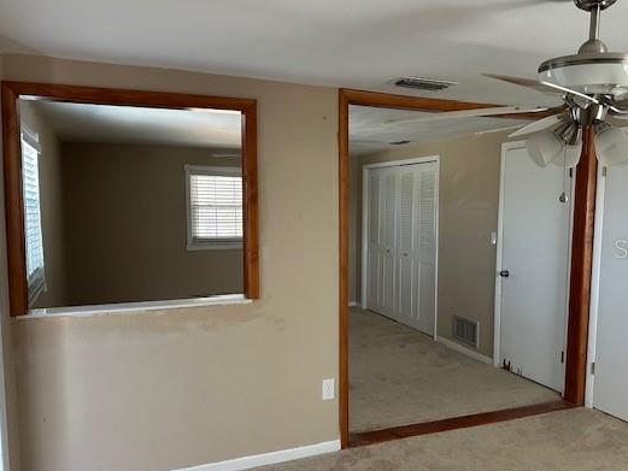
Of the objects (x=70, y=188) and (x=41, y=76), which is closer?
(x=41, y=76)

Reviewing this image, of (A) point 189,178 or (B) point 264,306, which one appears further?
(A) point 189,178

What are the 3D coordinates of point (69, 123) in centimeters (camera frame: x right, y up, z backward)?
(-203, 93, -441)

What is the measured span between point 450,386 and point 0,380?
10.3 feet

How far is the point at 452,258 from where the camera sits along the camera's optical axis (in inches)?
202

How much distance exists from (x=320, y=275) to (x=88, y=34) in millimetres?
1619

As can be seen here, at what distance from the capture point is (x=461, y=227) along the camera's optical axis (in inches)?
196

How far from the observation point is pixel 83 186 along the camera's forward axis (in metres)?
5.87

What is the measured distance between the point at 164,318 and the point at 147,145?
369 cm

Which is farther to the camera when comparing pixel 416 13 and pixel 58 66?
pixel 58 66

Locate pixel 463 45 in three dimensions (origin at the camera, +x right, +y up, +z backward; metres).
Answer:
(0.62, 0.78, -2.09)

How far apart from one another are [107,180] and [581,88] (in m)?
5.53

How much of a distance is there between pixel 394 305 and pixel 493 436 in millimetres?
3243

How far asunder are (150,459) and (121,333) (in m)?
0.69

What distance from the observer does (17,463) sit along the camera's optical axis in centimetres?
242

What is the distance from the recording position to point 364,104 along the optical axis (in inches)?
119

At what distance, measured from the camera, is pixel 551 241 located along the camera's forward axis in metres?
3.94

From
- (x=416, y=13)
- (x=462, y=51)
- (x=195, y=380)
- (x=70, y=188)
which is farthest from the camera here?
(x=70, y=188)

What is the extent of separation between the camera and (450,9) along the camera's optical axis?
5.57 ft

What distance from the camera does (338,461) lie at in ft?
9.42

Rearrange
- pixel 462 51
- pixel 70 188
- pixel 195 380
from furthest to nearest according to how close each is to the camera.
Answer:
pixel 70 188 → pixel 195 380 → pixel 462 51

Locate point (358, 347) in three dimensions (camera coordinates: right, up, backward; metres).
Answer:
(0.46, -1.15, -5.21)

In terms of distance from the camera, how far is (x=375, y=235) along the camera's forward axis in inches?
269
